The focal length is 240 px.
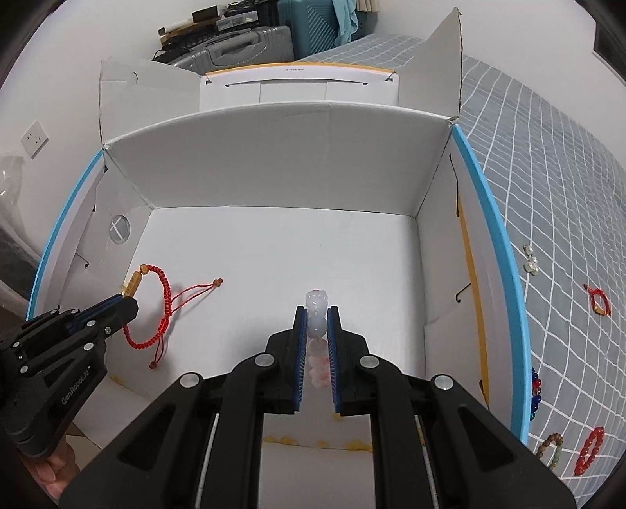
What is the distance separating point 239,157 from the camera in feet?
0.624

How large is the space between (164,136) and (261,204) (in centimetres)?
12.4

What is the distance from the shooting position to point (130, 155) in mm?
176

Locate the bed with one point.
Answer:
(548,196)

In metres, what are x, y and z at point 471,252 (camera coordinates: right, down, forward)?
(0.088, -0.002, 0.120)

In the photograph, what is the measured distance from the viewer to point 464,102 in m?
0.443

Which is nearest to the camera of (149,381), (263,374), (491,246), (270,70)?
(263,374)

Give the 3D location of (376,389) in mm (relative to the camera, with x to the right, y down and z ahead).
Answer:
(17, 40, 63)

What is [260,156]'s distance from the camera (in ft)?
0.620

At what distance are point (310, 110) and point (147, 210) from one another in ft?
0.803

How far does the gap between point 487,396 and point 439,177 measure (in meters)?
0.160

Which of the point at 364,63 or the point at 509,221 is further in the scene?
the point at 364,63

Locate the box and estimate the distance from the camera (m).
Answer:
(274, 157), 0.189 m

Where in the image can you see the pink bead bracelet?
(316, 327)

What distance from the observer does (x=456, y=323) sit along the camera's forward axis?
0.433 feet

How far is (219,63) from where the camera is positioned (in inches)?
18.08

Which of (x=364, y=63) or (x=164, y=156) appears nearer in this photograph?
(x=164, y=156)

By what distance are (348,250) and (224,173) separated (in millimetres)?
140

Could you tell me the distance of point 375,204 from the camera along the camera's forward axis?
23.2 centimetres

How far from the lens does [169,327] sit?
192 millimetres
